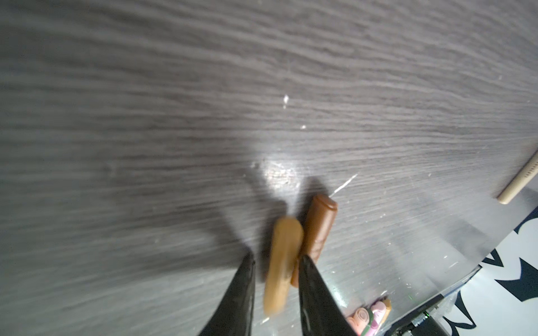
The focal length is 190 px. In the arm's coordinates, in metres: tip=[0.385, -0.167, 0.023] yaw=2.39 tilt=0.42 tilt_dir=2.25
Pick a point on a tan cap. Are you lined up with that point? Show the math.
Tan cap: pixel (280, 261)
Where the gripper would land: (273, 267)
Offset right in the picture ~ 0.002 m
Offset up in the picture ~ 0.008 m
Picture right, in the arm's axes = (cos(yaw), sin(yaw)) = (cos(2.39), sin(2.39)) = (-0.731, 0.683)
Picture up, in the arm's axes = (-sin(yaw), cos(yaw)) = (-0.683, -0.731)
Move = offset right * picture right + offset up * picture up = 0.002 * (-0.731, 0.683) + 0.008 * (-0.683, -0.731) = (-0.007, -0.004) m
Target = tip + move = (0.385, -0.167) + (-0.007, -0.004) = (0.378, -0.171) m
Length of the move = sqrt((-0.007)**2 + (-0.004)**2) = 0.008 m
Lined up (within 0.02 m)? 0.008 < 0.02, so yes
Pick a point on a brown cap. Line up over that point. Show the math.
Brown cap: pixel (318, 229)
Where the gripper would land: (273, 267)
Offset right in the picture ~ 0.021 m
Offset up in the picture ~ 0.021 m
Picture right, in the arm's axes = (cos(yaw), sin(yaw)) = (cos(2.39), sin(2.39)) = (-0.731, 0.683)
Picture up, in the arm's axes = (-sin(yaw), cos(yaw)) = (-0.683, -0.731)
Move = offset right * picture right + offset up * picture up = 0.021 * (-0.731, 0.683) + 0.021 * (-0.683, -0.731) = (-0.030, -0.001) m
Target = tip + move = (0.385, -0.167) + (-0.030, -0.001) = (0.355, -0.168) m
Length of the move = sqrt((-0.030)**2 + (-0.001)**2) = 0.030 m
Lined up before moving (within 0.02 m)? 0.030 >= 0.02, so no
